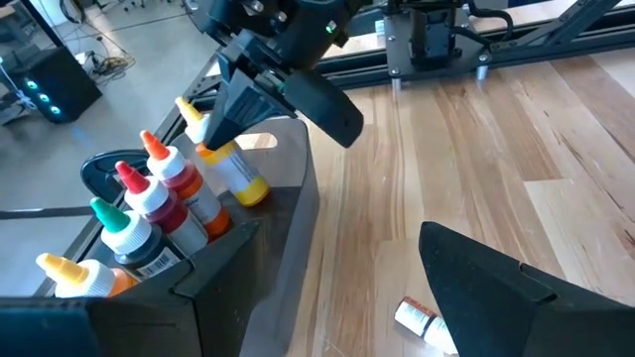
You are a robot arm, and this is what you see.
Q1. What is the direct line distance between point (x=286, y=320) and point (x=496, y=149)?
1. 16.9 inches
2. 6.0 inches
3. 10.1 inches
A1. 3

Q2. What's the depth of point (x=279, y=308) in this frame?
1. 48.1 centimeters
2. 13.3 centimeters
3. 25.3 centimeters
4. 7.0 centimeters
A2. 3

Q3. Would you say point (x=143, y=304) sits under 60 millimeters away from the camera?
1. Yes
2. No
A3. 1

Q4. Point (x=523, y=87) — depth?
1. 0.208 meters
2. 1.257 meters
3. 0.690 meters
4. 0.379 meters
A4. 4

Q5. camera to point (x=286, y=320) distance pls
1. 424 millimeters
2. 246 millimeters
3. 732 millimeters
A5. 2

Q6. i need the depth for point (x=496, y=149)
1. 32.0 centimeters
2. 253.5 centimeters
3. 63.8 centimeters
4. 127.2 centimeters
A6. 1

